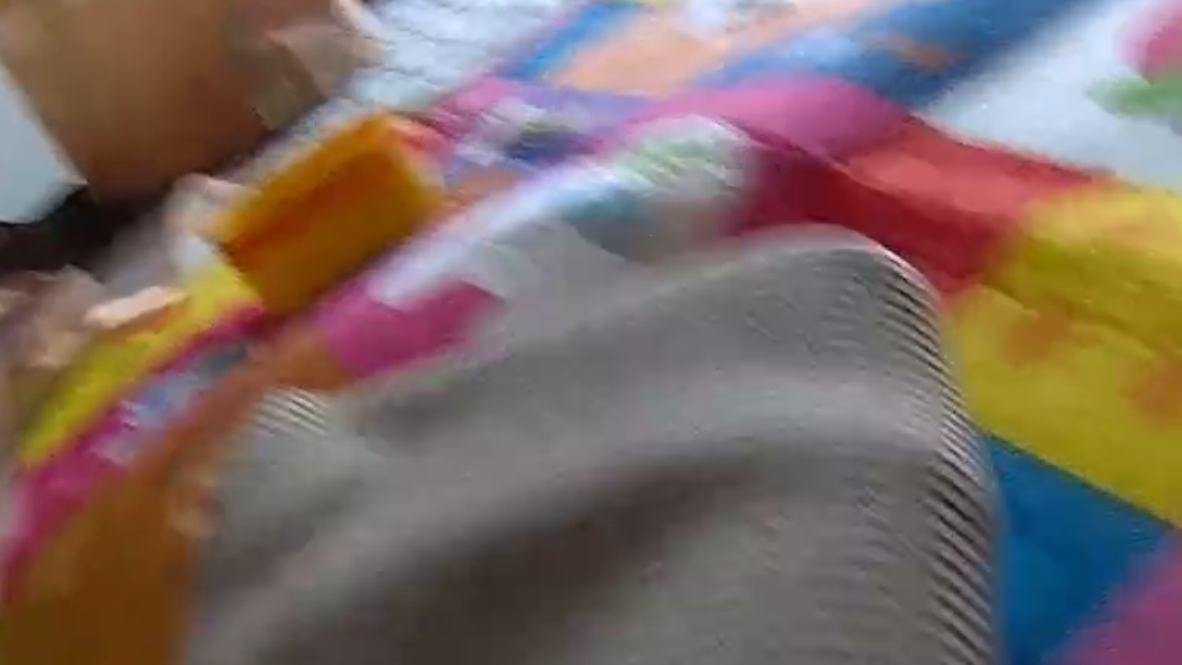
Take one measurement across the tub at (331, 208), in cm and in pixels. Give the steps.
Physical size ≈ 11.4 cm
Edges: (242, 277), (416, 145)
Apparent size = sqrt((416 - 242)^2 + (277 - 145)^2) = 218 px
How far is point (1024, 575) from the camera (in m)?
0.217
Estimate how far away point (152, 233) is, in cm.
103.0
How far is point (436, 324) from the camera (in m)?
0.414
